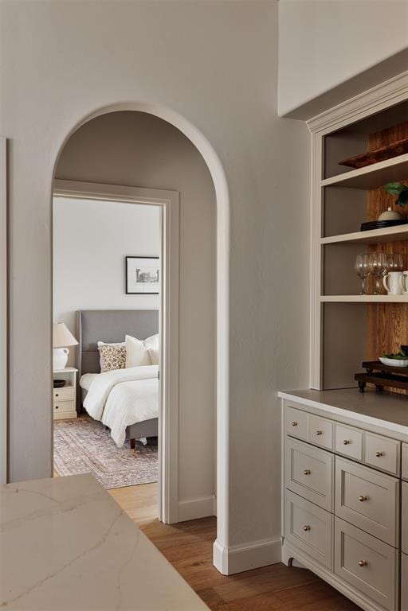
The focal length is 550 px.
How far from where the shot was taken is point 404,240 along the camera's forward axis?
2879mm

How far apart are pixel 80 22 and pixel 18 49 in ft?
1.04

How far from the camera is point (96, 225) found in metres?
7.05

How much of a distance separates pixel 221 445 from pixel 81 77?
1.88 metres

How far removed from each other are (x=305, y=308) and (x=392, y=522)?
3.91 ft

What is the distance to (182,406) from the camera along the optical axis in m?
3.51

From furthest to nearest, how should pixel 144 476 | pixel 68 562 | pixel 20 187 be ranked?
pixel 144 476 > pixel 20 187 > pixel 68 562

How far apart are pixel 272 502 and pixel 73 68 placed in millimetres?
2319

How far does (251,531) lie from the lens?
2.82 m

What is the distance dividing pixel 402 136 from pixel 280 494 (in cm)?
200

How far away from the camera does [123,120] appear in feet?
10.9

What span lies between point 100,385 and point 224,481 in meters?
3.29

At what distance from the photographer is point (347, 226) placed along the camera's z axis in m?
3.06

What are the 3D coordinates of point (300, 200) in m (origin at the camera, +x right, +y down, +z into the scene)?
(0.52, -0.57, 2.98)

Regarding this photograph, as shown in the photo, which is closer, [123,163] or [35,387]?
[35,387]

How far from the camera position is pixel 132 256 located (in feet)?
23.9

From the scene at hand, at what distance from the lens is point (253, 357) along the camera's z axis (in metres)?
2.84

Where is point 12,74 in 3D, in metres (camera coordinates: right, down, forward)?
(-0.79, -0.95, 2.24)

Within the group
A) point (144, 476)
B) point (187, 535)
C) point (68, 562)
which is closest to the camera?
point (68, 562)

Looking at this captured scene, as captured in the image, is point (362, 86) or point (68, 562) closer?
point (68, 562)

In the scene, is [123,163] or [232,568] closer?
[232,568]

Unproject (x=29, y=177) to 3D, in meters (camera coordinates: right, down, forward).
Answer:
(-0.72, -0.53, 2.25)

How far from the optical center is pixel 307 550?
2664mm
